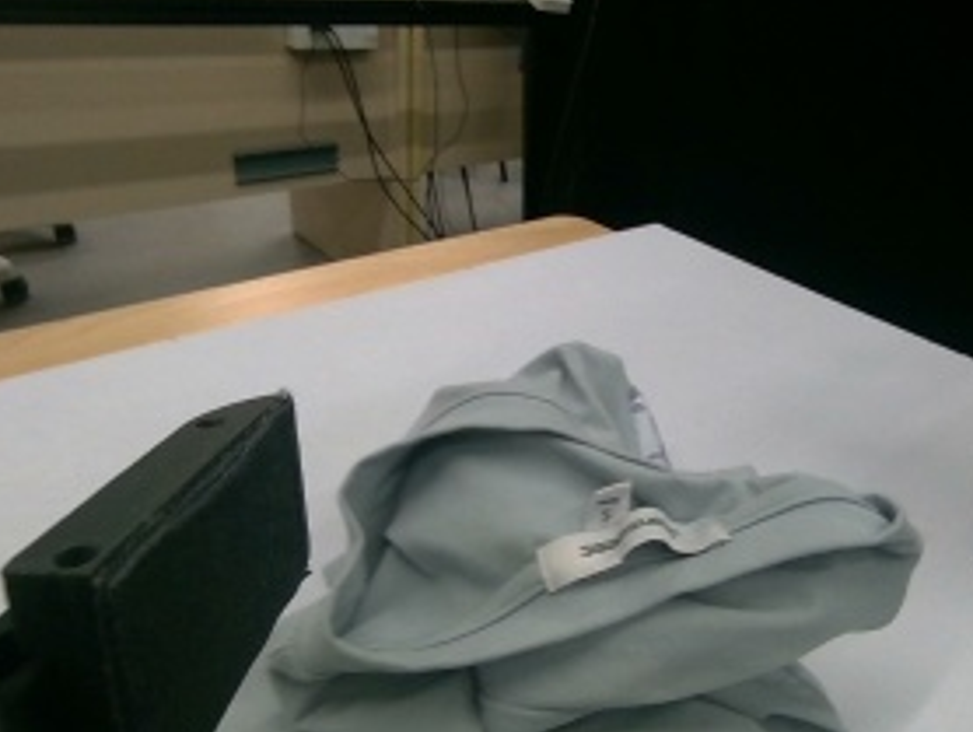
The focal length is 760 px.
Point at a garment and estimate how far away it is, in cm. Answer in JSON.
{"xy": [558, 635], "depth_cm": 19.2}
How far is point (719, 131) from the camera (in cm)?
99.8
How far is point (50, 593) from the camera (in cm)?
5.2
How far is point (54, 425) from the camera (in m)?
0.339
